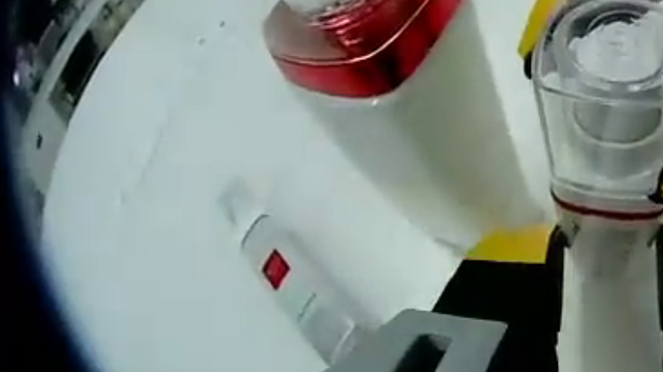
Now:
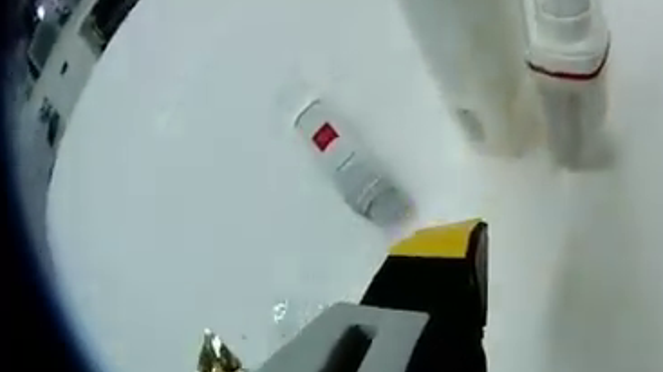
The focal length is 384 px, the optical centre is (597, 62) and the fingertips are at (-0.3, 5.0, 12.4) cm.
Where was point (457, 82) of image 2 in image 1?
[426, 209]
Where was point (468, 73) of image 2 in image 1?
[440, 208]
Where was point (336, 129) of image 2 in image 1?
[287, 259]
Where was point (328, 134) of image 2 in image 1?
[279, 266]
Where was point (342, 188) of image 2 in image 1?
[308, 340]
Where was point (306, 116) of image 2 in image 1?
[252, 237]
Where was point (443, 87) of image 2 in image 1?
[409, 213]
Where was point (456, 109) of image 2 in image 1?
[434, 235]
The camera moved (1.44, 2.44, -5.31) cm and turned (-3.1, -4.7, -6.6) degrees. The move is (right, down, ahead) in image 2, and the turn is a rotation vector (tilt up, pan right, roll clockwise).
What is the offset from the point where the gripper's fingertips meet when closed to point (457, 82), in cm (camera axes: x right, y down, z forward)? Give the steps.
Same point in image 1: (426, 209)
Lens distortion: too large to triangulate
Depth ~ 15.3 cm
Right of the camera ~ -5.9 cm
Down from the camera ~ 0.8 cm
Offset = (right, down, depth) - fingertips = (-5.9, 0.8, 15.3) - (-0.3, 5.0, 12.4) = (-5.6, -4.2, 2.9) cm
Would closing now pinch that exact spot? no
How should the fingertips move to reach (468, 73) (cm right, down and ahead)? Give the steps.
Same point in image 1: (440, 208)
Lens distortion: too large to triangulate
Depth ~ 14.9 cm
Right of the camera ~ -5.2 cm
Down from the camera ~ 0.4 cm
Offset = (right, down, depth) - fingertips = (-5.2, 0.4, 14.9) - (-0.3, 5.0, 12.4) = (-4.9, -4.6, 2.5) cm
Would closing now pinch that exact spot? no
